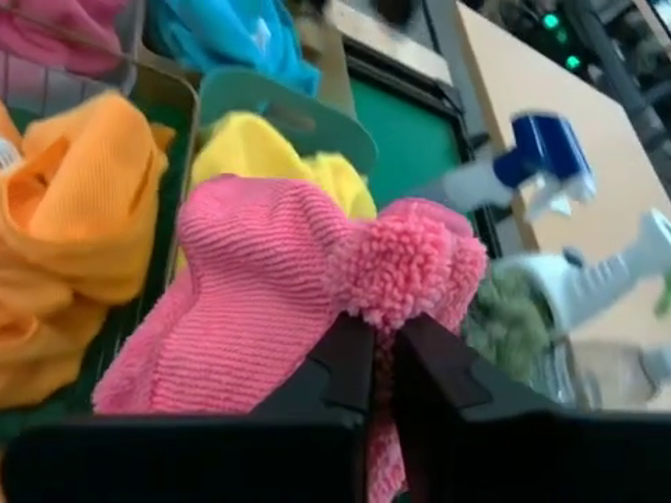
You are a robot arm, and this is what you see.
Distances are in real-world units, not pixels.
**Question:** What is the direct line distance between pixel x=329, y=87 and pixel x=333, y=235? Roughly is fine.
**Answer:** roughly 0.51 meters

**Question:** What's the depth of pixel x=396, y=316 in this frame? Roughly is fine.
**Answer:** roughly 0.09 meters

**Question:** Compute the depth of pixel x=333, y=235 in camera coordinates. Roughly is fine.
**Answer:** roughly 0.11 meters

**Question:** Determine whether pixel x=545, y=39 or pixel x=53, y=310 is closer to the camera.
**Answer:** pixel x=53, y=310

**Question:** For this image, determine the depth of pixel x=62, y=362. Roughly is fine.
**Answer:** roughly 0.30 meters

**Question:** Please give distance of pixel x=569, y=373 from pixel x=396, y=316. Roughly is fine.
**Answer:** roughly 0.44 meters

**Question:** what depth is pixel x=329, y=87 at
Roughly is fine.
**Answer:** roughly 0.58 meters

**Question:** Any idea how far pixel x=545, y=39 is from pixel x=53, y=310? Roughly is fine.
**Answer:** roughly 4.21 meters

